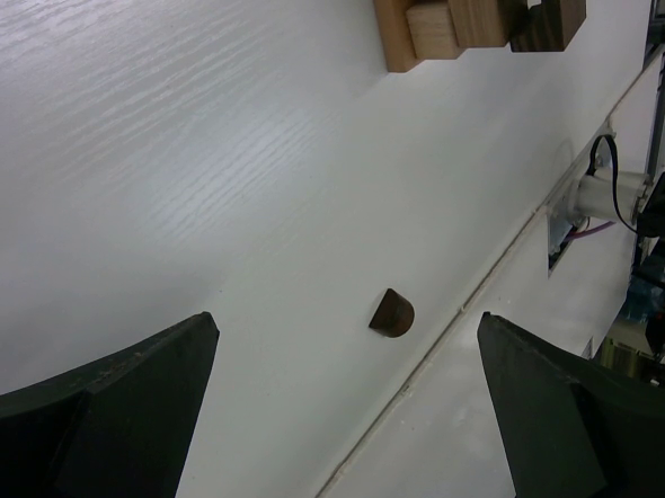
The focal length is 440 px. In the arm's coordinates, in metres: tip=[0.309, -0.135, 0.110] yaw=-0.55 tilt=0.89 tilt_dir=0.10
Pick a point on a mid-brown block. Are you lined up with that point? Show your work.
Mid-brown block: pixel (429, 19)
Spot straight below the gripper: (197, 252)
Gap right in the picture: about 0.139 m
Gap up in the picture: about 0.113 m
Picture right, in the arm's axes = (cos(yaw), sin(yaw)) = (cos(-0.55), sin(-0.55)) = (0.853, -0.523)
Picture up, in the arm's axes = (-sin(yaw), cos(yaw)) = (0.523, 0.853)
Move = gap right * picture right + gap up * picture up = 0.139 * (0.853, -0.523) + 0.113 * (0.523, 0.853) = (0.178, 0.024) m
Goal = tip + move = (0.309, -0.135) + (0.178, 0.024) = (0.487, -0.111) m
Distance to move = sqrt(0.178^2 + 0.024^2) = 0.180 m
Lined up (within 0.02 m)? 0.180 >= 0.02, so no
